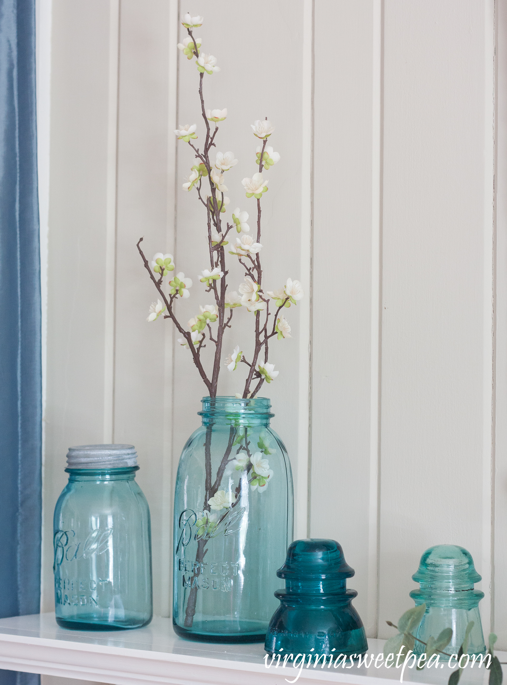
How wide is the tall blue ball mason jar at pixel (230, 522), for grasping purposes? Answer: 113 mm
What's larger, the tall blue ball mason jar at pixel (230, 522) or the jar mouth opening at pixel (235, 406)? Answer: the tall blue ball mason jar
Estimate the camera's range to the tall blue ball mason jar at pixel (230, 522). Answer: 996 mm
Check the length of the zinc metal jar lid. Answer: 72 mm
